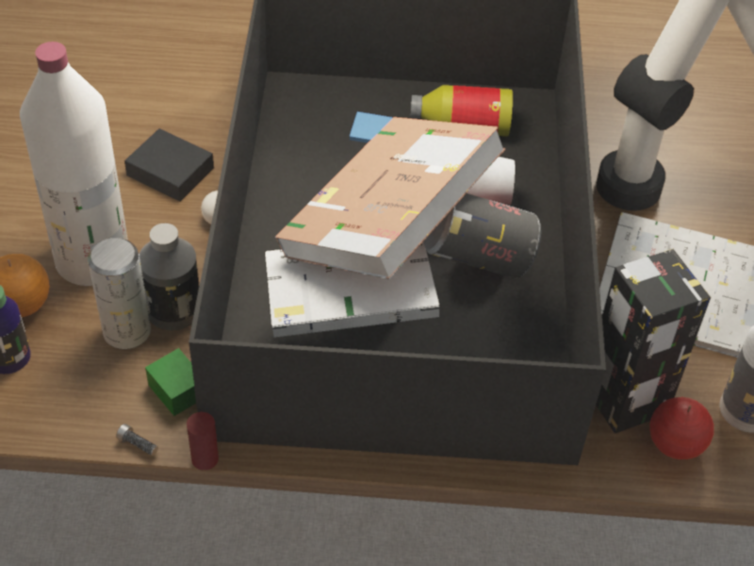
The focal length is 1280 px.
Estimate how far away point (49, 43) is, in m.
1.28
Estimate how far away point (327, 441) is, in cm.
134.0
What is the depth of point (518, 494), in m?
1.32
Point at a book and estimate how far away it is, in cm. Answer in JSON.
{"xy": [346, 295], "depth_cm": 133.3}
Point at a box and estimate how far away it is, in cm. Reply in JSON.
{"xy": [169, 164], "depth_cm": 157.9}
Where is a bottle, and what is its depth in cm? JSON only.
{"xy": [170, 278], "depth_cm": 137.9}
